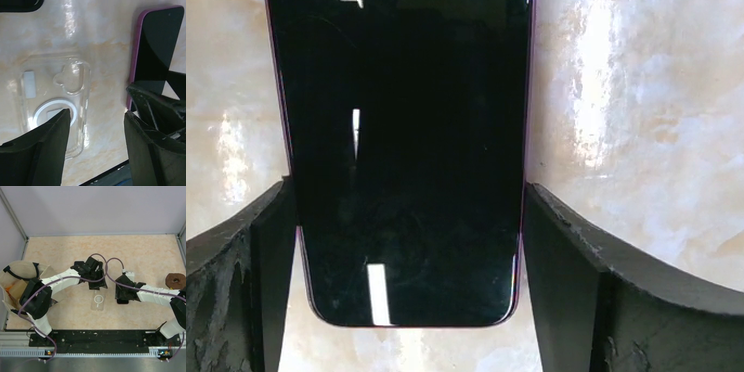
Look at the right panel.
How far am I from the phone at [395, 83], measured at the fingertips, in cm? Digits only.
3.7
